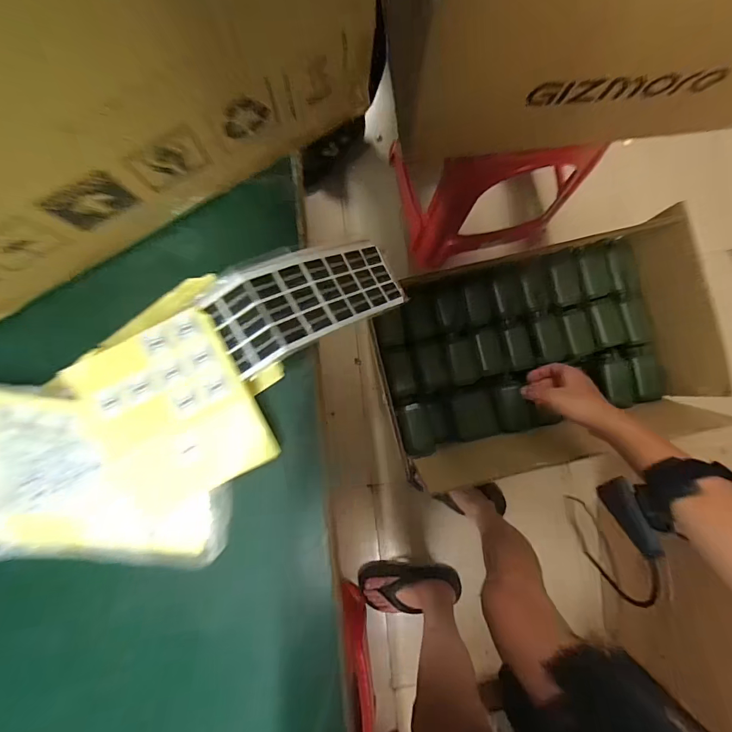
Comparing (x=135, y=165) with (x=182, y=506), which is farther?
(x=182, y=506)

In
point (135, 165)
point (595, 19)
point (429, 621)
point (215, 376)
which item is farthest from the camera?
point (429, 621)

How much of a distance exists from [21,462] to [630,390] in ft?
2.841

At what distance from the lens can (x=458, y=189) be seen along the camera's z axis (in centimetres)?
83.6

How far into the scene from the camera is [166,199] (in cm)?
26.1

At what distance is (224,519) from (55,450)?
0.378 feet

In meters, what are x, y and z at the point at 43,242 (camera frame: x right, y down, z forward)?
(-0.186, -0.072, 0.235)

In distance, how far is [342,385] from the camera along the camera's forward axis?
3.326 ft

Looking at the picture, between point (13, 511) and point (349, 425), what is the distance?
780 mm

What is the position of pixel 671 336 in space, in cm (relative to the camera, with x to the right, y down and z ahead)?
(52.9, -5.2, 70.3)

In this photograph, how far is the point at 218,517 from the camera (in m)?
0.274

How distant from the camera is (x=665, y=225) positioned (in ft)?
2.210

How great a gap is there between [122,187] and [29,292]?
0.428ft

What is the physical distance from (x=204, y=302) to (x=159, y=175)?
7.6cm

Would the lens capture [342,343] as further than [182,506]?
Yes

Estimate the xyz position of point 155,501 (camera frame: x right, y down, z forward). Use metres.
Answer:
(-0.140, 0.090, 0.270)

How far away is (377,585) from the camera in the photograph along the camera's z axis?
0.944 m

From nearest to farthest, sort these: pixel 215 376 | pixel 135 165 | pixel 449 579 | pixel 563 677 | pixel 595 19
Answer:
pixel 135 165 < pixel 215 376 < pixel 563 677 < pixel 595 19 < pixel 449 579

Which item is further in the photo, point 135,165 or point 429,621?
point 429,621

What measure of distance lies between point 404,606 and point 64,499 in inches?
32.16

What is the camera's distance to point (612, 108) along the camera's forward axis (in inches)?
27.35

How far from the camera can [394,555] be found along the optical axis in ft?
3.253

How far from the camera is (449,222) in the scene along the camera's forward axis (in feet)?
2.906
